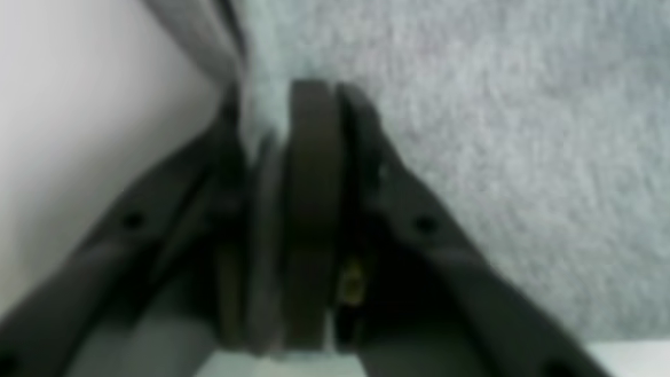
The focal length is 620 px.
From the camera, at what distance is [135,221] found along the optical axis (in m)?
0.09

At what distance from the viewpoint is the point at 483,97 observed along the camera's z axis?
0.13m

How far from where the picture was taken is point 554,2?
140 mm

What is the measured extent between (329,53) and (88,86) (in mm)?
48

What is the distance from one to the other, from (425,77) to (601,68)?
4.2 centimetres

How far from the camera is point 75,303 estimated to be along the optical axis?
2.69 inches

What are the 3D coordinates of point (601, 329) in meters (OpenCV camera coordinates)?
(0.056, 0.030, 0.138)

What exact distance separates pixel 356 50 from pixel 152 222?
0.06m

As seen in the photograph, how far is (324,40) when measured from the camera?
0.12m

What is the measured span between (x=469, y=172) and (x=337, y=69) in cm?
3.4

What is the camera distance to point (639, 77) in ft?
0.47

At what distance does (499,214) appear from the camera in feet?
0.43

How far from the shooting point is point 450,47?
132 mm

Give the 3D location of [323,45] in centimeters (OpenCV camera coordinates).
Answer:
(-0.3, -2.9, 12.4)

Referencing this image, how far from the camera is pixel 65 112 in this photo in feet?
0.39

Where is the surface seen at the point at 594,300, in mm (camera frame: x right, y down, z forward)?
(54, 24, 137)

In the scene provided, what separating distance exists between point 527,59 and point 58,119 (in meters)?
0.10
